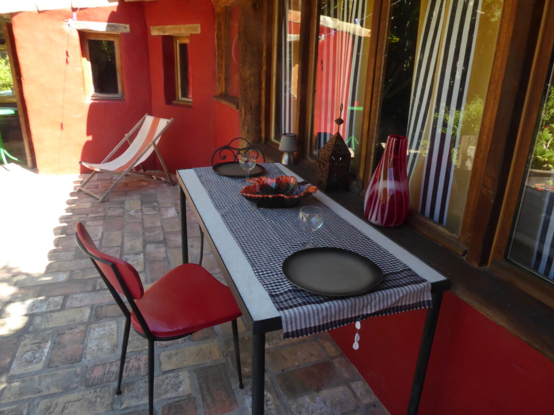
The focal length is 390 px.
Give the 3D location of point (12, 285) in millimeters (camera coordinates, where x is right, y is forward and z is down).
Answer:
(-1778, 2650, 525)

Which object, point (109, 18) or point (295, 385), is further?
point (109, 18)

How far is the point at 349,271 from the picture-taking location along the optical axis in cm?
128

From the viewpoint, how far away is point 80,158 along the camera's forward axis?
5.27m

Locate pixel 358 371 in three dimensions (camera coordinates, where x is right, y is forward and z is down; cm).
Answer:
(42, 202, 84)

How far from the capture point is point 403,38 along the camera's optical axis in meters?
1.76

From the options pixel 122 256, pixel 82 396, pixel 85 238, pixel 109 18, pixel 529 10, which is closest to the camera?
pixel 529 10

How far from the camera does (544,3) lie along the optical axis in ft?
3.74

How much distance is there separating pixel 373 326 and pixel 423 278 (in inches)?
26.3

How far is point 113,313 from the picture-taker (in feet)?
7.86

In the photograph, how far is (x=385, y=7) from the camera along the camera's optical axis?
181 cm

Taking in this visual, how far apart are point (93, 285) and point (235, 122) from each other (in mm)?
2069

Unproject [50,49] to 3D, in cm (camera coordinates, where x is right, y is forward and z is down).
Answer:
(-276, 480, -192)

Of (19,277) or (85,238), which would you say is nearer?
(85,238)

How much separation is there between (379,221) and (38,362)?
1.82 metres

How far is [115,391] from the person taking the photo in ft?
6.01

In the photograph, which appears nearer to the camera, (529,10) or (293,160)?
(529,10)

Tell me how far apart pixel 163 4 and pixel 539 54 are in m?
4.71

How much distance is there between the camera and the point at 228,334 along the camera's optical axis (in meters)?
2.26

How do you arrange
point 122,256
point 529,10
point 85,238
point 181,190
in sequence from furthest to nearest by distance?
point 122,256 > point 181,190 > point 85,238 > point 529,10

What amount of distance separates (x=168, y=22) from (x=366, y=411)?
15.6 ft

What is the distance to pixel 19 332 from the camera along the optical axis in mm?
2195

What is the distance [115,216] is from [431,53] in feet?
10.8
